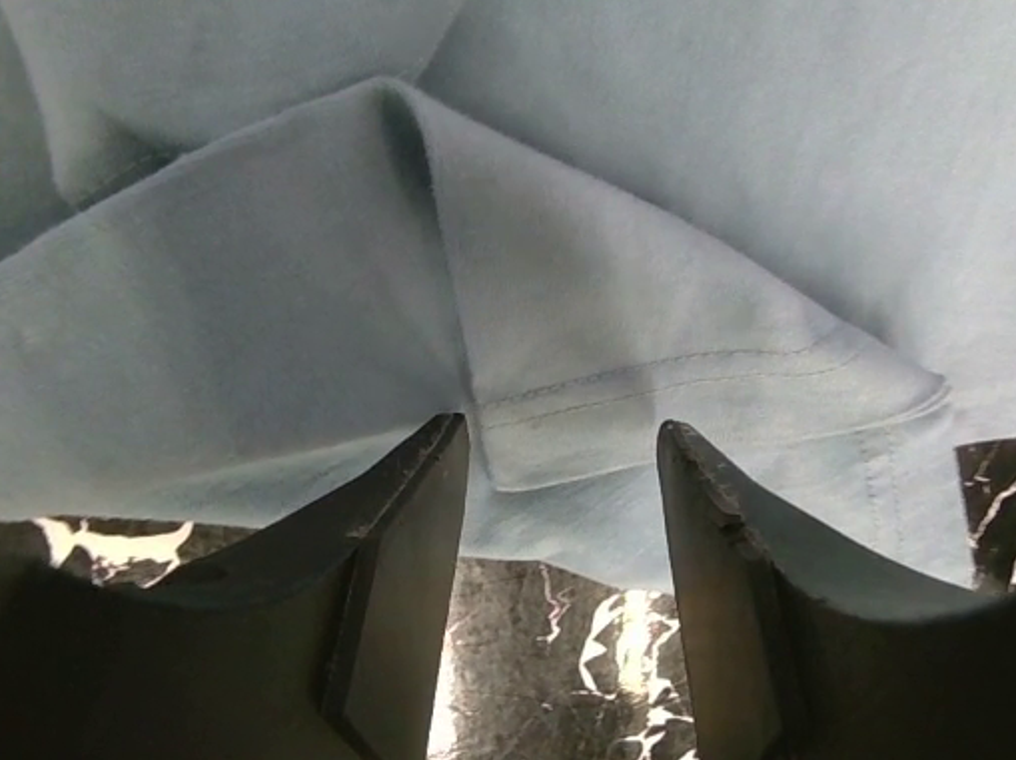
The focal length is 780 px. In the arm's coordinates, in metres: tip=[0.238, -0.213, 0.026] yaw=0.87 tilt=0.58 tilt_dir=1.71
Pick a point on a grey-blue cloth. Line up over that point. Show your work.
Grey-blue cloth: pixel (805, 158)
Where the gripper would land: (552, 432)
Gap right in the image ≈ 0.061 m
Gap up in the image ≈ 0.047 m
Image right, in the arm's axes = (cos(yaw), sin(yaw)) = (cos(0.87), sin(0.87)) = (0.645, 0.764)
Image up, in the arm's axes = (-sin(yaw), cos(yaw)) = (-0.764, 0.645)
Move = gap right * image right + gap up * image up = 0.061 * (0.645, 0.764) + 0.047 * (-0.764, 0.645) = (0.003, 0.077) m
Goal = tip + move = (0.238, -0.213) + (0.003, 0.077) = (0.241, -0.136) m
Length of the move = sqrt(0.003^2 + 0.077^2) = 0.077 m
Lined up already (within 0.02 m)? 0.077 >= 0.02, so no
